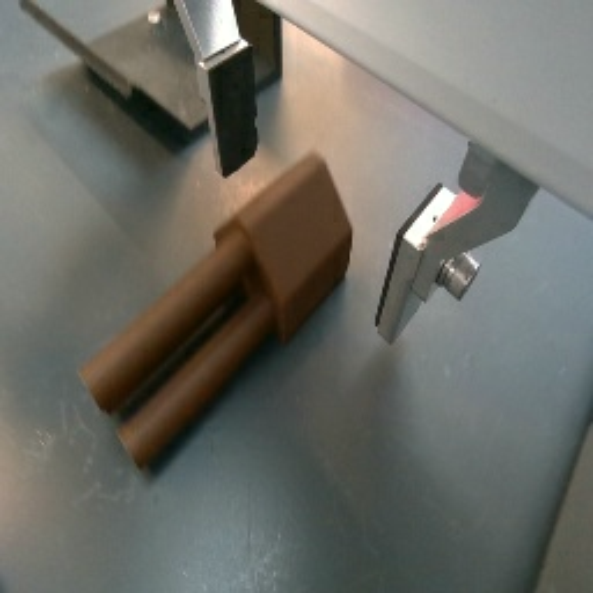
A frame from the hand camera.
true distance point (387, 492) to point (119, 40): 27.4 cm
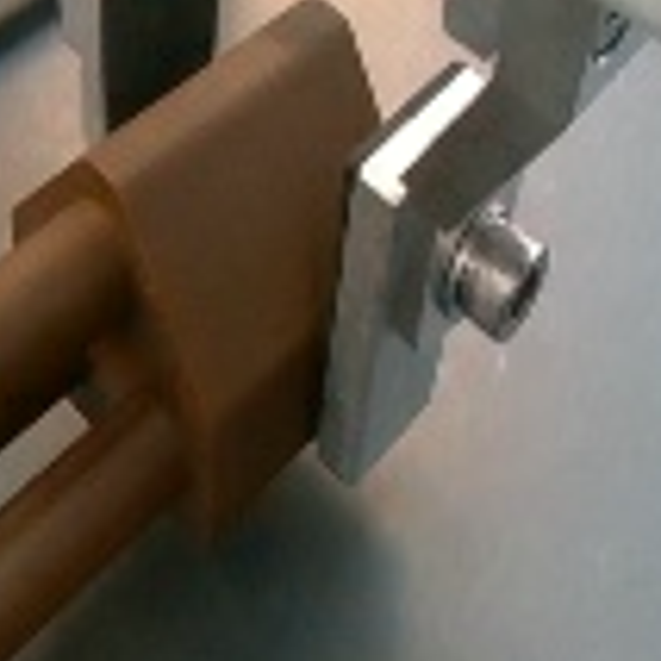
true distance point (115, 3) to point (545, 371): 8.7 cm
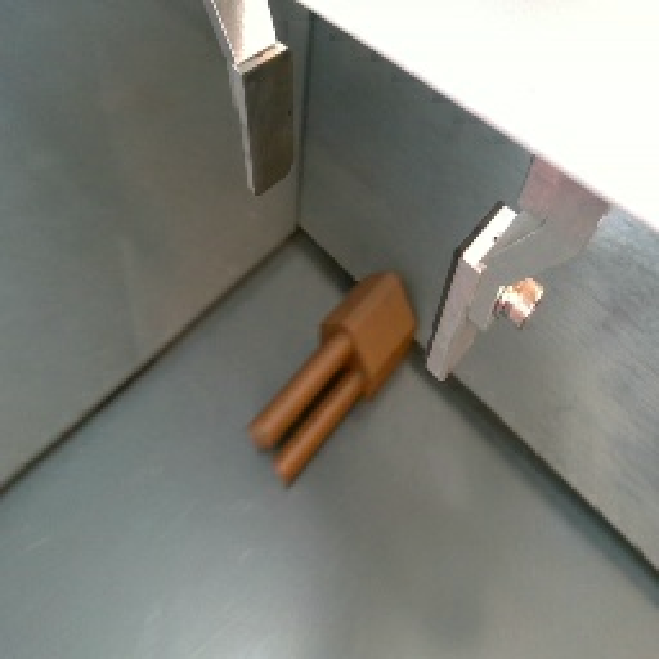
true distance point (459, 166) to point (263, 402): 15.2 cm
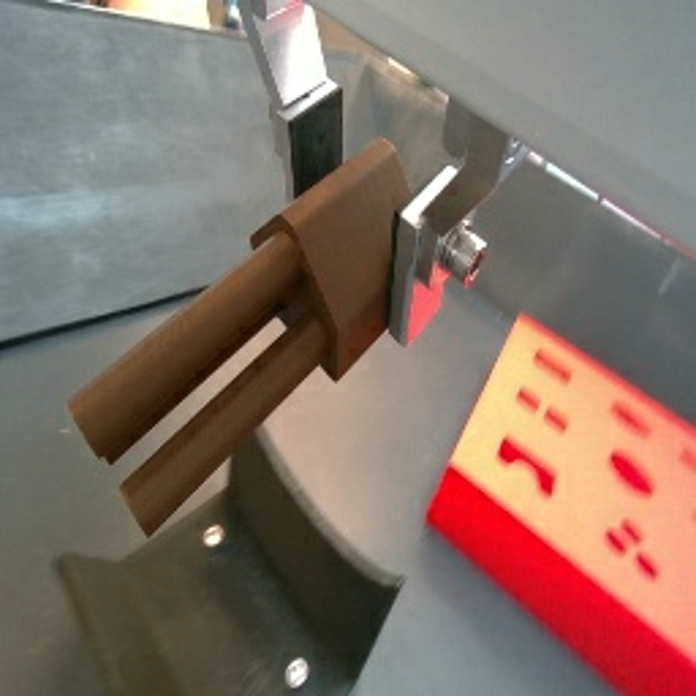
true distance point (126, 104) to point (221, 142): 9.4 cm
